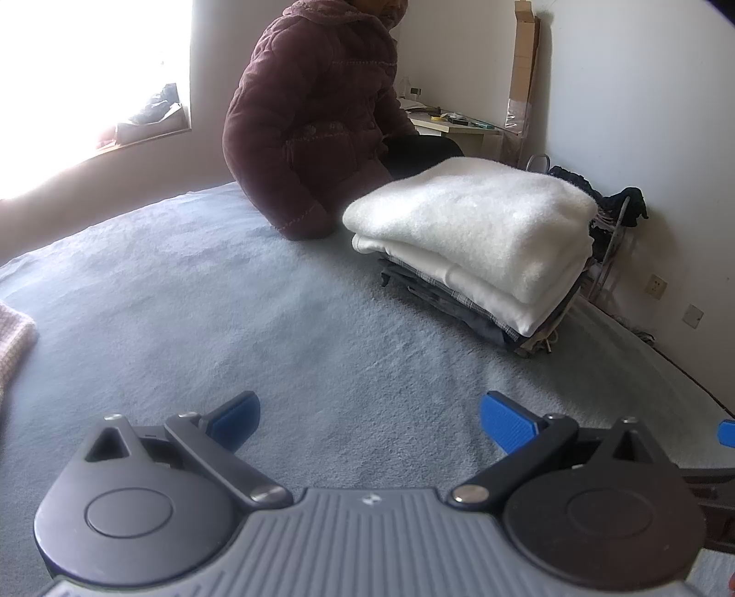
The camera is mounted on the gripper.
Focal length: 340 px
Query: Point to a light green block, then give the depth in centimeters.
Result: I'd need a view that shows the light green block, and this one doesn't.
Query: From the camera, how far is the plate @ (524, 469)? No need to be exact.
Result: This photo doesn't show any plate.
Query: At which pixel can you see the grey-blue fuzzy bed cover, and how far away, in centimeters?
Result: (230, 299), 59 cm
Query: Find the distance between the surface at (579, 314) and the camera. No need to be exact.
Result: I'd estimate 62 cm.
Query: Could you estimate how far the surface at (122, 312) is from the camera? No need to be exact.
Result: About 54 cm from the camera.
